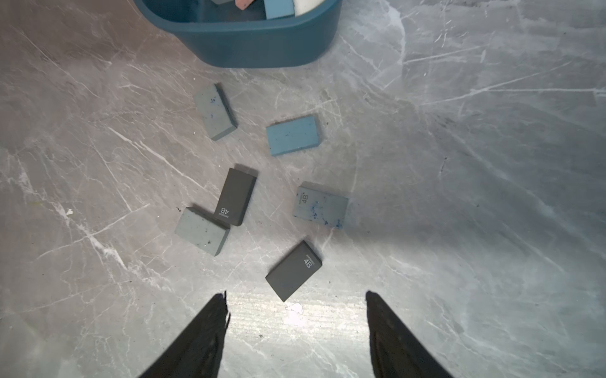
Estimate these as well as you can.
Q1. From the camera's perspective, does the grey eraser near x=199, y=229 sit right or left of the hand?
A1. Left.

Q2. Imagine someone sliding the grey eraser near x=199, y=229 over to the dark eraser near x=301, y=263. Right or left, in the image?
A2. Right.

